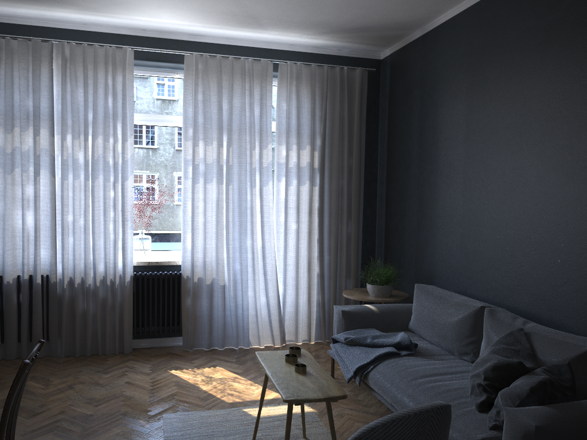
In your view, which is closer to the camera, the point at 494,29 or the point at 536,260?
the point at 536,260

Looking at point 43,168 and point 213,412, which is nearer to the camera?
point 213,412

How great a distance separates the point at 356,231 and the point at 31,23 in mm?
3552

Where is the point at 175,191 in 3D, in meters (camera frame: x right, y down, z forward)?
(-1.19, -0.37, 5.11)

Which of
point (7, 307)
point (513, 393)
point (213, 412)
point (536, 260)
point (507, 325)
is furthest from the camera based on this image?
point (7, 307)

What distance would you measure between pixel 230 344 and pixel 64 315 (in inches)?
60.1

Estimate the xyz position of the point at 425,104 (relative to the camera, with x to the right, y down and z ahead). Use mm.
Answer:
(1169, -1099, 4517)

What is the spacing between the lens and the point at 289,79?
4912 mm

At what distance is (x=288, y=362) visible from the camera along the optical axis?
282 cm

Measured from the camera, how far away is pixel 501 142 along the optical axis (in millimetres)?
3523

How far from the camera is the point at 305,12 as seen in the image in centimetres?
421

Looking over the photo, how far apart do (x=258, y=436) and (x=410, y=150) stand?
2913 millimetres

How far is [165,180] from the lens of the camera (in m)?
5.08

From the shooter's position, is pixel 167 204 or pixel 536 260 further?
pixel 167 204

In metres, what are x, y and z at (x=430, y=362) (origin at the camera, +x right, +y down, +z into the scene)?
(0.88, 0.87, 3.26)

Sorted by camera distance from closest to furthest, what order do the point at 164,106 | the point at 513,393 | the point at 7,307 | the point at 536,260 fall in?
the point at 513,393 < the point at 536,260 < the point at 7,307 < the point at 164,106

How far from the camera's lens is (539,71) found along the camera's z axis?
317 centimetres

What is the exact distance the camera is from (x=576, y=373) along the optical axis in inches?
97.2

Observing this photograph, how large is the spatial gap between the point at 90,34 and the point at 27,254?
2.06 metres

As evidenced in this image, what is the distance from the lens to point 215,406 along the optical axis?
3.55m

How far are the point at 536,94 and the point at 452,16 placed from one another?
4.19ft

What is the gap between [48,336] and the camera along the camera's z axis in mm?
4538

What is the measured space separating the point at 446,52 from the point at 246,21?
1736 mm
